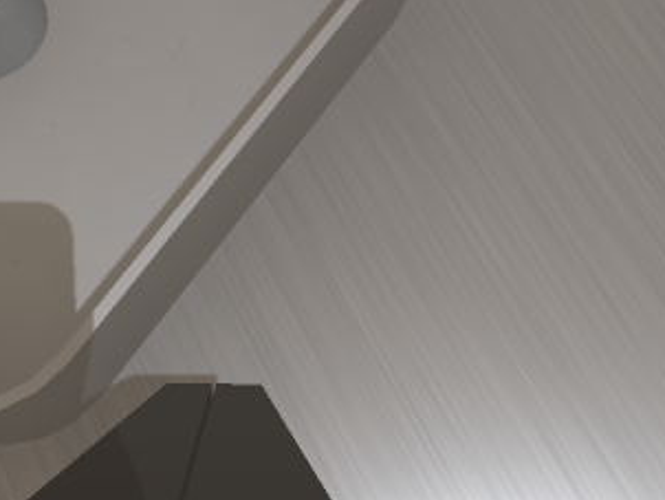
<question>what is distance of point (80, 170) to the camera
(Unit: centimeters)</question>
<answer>17.2 cm.</answer>
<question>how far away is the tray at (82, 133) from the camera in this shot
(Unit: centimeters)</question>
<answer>17.4 cm.</answer>
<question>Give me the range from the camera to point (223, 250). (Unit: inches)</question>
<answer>6.8 in.</answer>
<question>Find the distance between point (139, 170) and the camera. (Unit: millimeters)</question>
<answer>172 mm.</answer>
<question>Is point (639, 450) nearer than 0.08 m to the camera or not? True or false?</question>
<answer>False.</answer>
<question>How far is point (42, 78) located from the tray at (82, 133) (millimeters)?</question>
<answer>14 mm.</answer>
